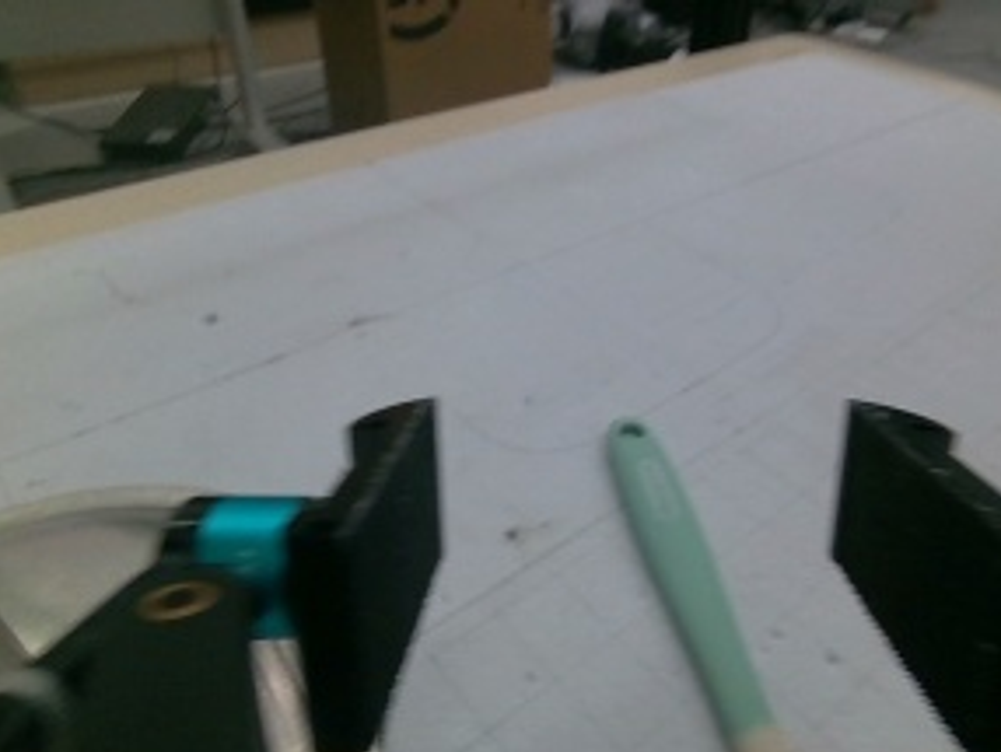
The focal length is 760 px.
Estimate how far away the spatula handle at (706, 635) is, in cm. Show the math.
Real size: about 1.6 cm
Edges: (682, 646), (736, 622)
Apparent size = sqrt((736 - 682)^2 + (646 - 622)^2) = 59 px
Depth = focal length * real size / apparent size = 760 * 1.6 / 59 = 20.6 cm
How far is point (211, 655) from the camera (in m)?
0.06
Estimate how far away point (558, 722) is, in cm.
17.3
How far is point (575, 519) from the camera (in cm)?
21.9
